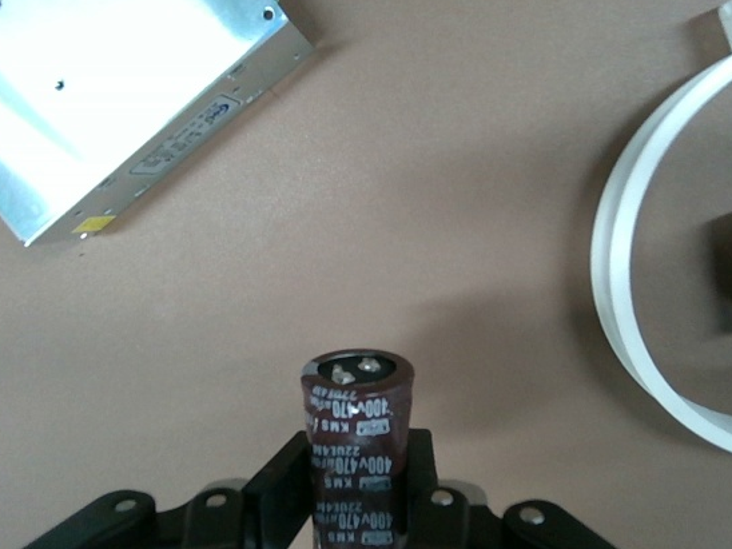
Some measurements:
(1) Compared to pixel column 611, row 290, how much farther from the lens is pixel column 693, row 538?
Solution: About 38 mm further away.
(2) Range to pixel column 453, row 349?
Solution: It's roughly 223 mm from the lens.
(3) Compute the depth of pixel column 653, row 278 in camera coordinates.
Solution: It's about 208 mm away.
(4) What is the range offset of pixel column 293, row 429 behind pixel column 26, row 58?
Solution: Looks like 53 mm.
